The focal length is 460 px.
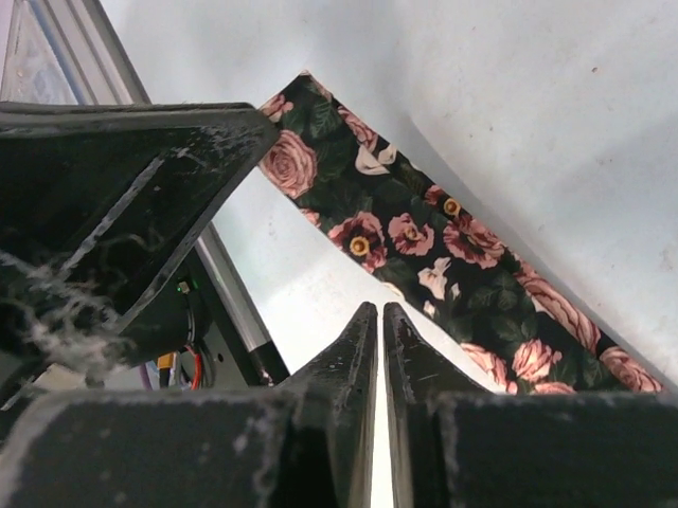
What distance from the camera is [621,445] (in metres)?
0.030

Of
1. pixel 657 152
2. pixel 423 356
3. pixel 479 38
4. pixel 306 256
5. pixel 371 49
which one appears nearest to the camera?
pixel 423 356

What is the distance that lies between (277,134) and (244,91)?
0.327 ft

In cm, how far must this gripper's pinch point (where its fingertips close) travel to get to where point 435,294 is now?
2.5

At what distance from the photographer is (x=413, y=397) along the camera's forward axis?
0.072 metres

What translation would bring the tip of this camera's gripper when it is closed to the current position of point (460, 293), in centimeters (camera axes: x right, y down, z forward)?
(3.0, -0.4, 0.9)

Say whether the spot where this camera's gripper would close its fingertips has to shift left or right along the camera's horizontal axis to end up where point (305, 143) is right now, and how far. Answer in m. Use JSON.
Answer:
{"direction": "left", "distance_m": 0.024}

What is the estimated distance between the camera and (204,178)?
152 mm

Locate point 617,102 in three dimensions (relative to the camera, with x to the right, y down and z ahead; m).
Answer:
(0.084, -0.046, 0.129)

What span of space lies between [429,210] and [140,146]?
9.5 centimetres

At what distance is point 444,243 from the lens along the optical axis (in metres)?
0.160

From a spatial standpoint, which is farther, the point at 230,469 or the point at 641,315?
the point at 641,315

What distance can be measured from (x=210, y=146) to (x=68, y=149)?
0.038 metres

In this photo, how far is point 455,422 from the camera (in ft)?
0.104

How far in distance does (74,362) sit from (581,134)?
0.163m

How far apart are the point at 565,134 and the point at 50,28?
1.343 feet

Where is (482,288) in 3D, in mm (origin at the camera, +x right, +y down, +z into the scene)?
(50, 12, 156)

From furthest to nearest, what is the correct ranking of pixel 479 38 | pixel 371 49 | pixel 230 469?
pixel 371 49
pixel 479 38
pixel 230 469

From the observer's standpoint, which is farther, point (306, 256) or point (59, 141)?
point (306, 256)

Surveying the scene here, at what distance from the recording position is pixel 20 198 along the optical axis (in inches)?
5.12

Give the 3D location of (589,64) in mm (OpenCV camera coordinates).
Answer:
(77, -58, 132)

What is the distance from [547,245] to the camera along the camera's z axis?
0.153 meters

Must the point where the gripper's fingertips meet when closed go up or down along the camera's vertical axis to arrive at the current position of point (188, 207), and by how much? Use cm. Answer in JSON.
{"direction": "up", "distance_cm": 3.3}

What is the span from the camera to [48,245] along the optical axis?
135mm

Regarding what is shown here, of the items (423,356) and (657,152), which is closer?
(423,356)

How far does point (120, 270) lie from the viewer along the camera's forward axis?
5.63 inches

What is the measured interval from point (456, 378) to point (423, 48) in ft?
0.438
